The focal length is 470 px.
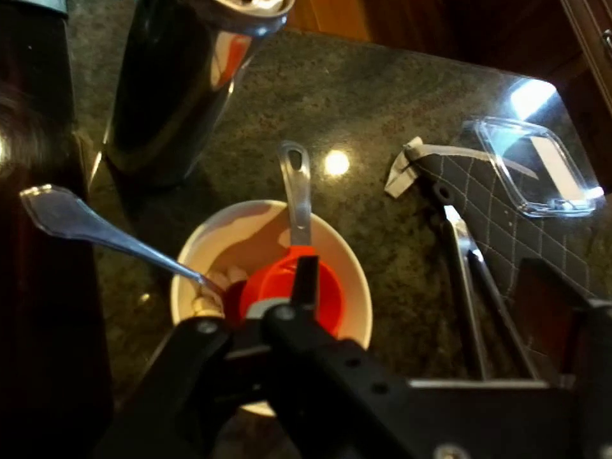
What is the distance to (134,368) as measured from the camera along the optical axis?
0.856ft

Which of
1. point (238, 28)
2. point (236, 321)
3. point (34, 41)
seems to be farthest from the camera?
point (34, 41)

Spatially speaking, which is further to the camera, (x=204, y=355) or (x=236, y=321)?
(x=236, y=321)

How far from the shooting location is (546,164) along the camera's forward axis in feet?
1.748

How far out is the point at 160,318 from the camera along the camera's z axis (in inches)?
10.96

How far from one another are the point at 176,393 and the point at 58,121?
0.255 meters

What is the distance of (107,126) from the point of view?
30.7 cm

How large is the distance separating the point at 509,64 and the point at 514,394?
2.026 meters

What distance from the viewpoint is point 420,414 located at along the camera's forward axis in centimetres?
7.5

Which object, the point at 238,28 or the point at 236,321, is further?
the point at 236,321

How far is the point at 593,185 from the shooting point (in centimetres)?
57.5

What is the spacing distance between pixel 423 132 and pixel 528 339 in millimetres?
223

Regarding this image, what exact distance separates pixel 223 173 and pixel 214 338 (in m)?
0.241

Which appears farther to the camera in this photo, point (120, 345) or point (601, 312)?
point (120, 345)

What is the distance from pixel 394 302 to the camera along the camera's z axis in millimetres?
376

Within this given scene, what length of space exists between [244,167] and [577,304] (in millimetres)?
263

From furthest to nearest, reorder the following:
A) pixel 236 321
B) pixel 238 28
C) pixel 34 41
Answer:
pixel 34 41, pixel 236 321, pixel 238 28

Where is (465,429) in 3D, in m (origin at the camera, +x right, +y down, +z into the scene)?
(0.026, 0.032, 0.074)

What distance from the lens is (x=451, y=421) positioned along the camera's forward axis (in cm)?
7.4

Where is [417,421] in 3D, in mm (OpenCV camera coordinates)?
(18, 31, 73)

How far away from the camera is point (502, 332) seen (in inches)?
16.15

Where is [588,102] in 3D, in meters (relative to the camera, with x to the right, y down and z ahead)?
(0.969, -0.437, 1.556)

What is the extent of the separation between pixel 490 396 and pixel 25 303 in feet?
0.787
